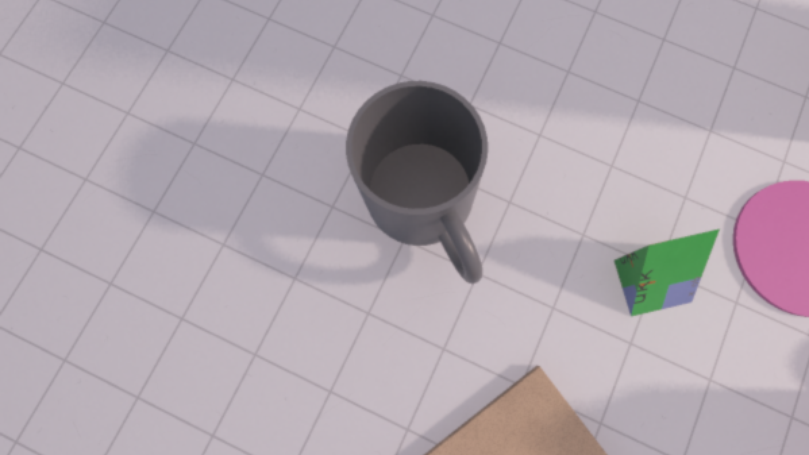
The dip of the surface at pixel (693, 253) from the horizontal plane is 54 deg.
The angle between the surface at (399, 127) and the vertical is 0 deg.
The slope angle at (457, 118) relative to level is 90 deg.
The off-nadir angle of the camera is 13 deg.
